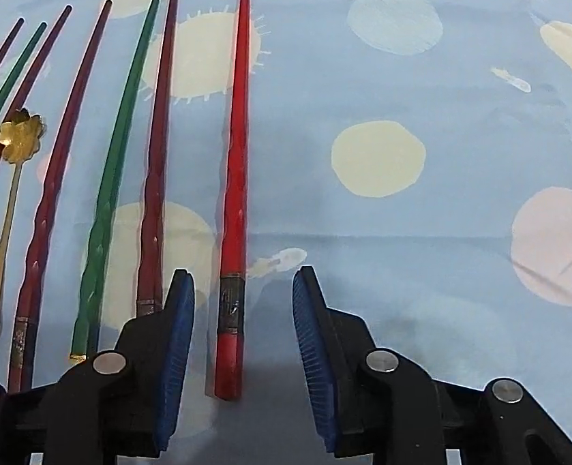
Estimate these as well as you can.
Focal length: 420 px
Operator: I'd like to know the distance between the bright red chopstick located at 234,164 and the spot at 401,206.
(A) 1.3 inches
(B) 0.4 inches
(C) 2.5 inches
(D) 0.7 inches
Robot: C
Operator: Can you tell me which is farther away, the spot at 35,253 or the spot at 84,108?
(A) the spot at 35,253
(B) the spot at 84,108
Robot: B
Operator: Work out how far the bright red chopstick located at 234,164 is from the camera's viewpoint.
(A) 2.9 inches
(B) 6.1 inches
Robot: B
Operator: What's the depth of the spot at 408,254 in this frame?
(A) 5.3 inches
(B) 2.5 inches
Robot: A
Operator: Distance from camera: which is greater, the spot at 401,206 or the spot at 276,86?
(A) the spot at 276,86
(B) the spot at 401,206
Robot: A
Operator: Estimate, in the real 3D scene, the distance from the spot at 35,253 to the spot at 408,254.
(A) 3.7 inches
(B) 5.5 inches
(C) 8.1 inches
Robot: B
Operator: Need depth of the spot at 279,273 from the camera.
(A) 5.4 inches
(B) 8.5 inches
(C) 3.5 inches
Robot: A
